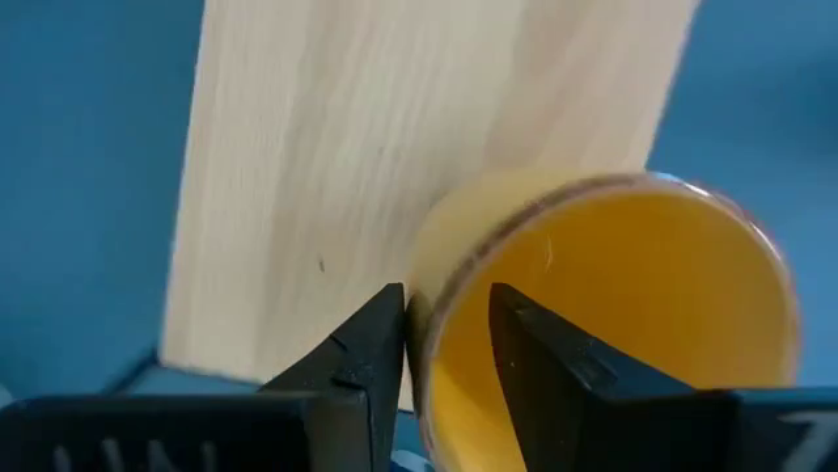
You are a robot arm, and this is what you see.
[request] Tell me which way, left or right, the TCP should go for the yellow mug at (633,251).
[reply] right
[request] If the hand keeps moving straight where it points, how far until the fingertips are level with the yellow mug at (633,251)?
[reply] roughly 2.4 centimeters
